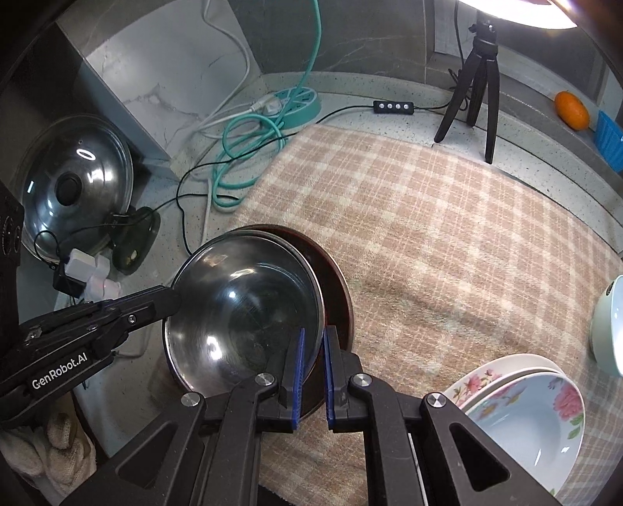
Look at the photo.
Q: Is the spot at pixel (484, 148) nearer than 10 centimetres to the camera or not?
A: no
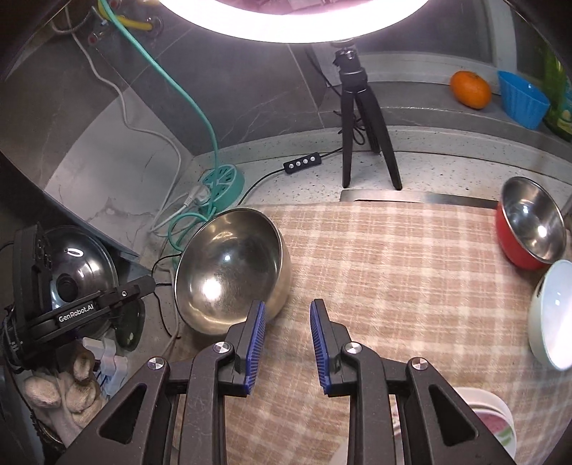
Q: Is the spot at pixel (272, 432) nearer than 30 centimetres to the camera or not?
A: yes
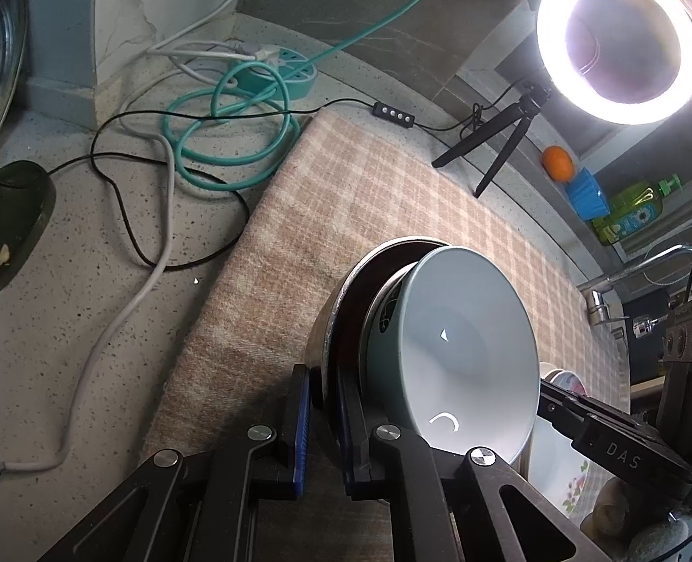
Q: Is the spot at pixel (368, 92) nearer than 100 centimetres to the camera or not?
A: yes
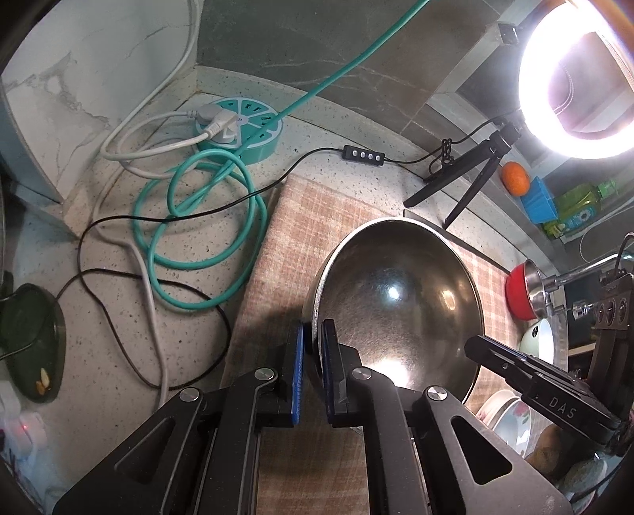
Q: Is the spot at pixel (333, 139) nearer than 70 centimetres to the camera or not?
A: yes
